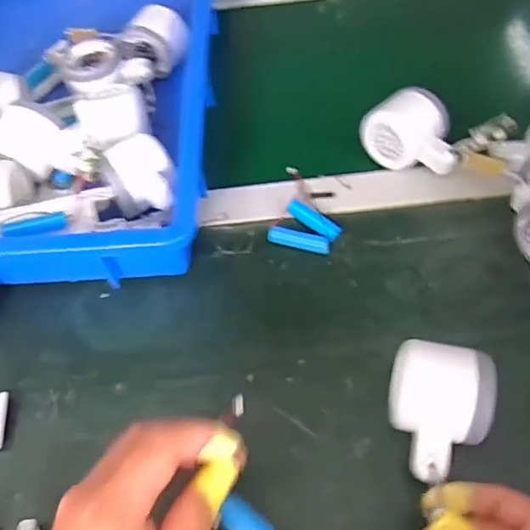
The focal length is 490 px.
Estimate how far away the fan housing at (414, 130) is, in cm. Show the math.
Endpoints: (358, 130), (449, 130)
True span ≈ 8.2 cm
Apparent span = 449 - 358 = 91 px
Distance from the camera = focal length * true span / apparent span = 490 * 8.2 / 91 = 44.2 cm
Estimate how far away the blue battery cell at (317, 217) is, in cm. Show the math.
Endpoints: (288, 203), (339, 236)
True span ≈ 5.3 cm
Apparent span = sqrt((339 - 288)^2 + (236 - 203)^2) = 61 px
Distance from the camera = focal length * true span / apparent span = 490 * 5.3 / 61 = 42.6 cm
